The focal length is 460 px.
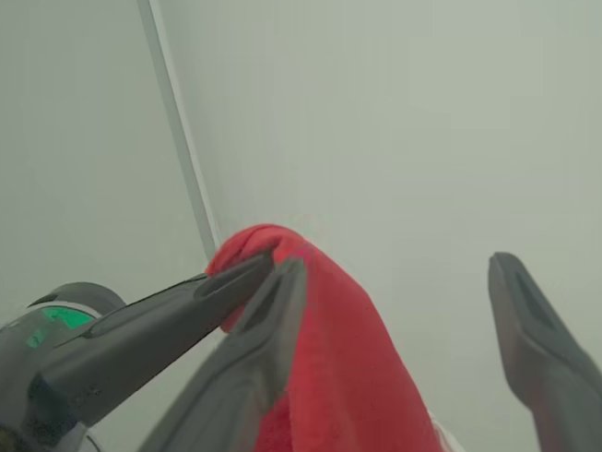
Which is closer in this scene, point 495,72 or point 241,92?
point 495,72

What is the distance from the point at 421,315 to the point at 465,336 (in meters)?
0.080

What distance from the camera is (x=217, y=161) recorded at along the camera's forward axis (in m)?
0.947

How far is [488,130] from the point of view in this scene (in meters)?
0.594

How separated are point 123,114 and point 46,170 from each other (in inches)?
6.95

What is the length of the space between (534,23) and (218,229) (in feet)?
2.314

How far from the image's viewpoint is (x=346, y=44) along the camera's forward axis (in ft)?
2.308

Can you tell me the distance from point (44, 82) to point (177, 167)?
26.3cm

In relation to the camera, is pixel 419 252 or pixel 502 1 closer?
pixel 502 1

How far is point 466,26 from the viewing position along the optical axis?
579mm

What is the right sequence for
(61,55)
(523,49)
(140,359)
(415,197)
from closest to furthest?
1. (140,359)
2. (523,49)
3. (415,197)
4. (61,55)

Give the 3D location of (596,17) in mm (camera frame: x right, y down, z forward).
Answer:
(348, -250, 478)

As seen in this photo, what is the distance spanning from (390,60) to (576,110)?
277 mm

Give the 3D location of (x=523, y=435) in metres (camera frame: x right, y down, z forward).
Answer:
(0.349, 0.336, 0.663)

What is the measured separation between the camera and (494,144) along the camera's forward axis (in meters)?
0.593

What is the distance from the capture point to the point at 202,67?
90.7 centimetres

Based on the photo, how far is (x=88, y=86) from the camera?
0.873 m

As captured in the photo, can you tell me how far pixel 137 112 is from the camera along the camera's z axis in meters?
0.940

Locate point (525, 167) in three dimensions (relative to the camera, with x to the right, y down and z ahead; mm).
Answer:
(304, -81, 572)

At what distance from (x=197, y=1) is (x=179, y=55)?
11.1 cm

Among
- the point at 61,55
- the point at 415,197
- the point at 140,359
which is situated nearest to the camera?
the point at 140,359

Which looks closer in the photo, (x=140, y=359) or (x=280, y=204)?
(x=140, y=359)

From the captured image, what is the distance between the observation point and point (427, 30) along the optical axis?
616 mm
